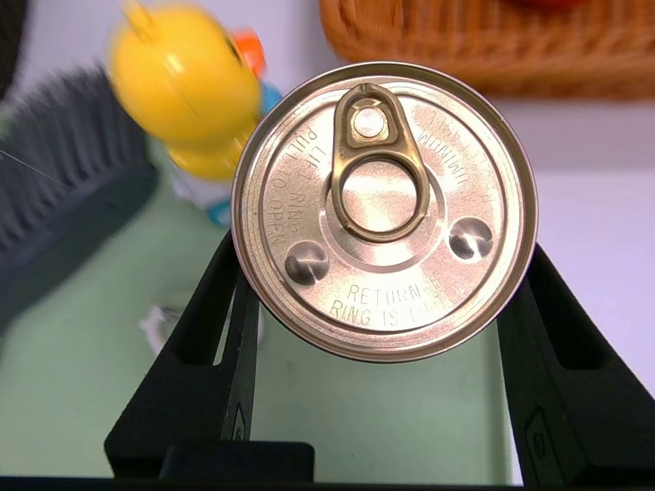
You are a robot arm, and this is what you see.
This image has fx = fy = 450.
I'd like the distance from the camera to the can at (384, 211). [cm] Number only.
10.0

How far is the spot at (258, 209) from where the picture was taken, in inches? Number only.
4.1

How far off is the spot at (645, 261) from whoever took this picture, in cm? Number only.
23.6

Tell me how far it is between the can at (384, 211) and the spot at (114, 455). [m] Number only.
0.069

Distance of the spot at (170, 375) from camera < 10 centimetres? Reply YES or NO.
YES

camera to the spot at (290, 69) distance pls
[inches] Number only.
11.8

